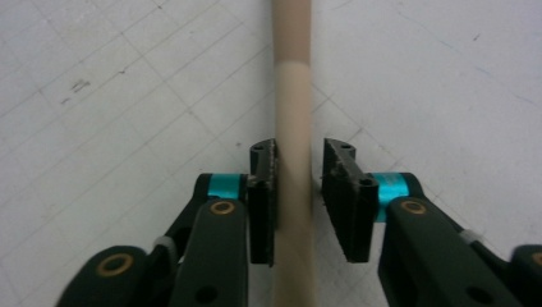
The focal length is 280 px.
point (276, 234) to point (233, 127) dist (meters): 0.053
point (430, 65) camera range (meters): 0.124
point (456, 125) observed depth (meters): 0.115
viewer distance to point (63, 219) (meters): 0.111
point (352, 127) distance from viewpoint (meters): 0.117
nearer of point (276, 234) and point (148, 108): point (276, 234)
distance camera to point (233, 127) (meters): 0.120
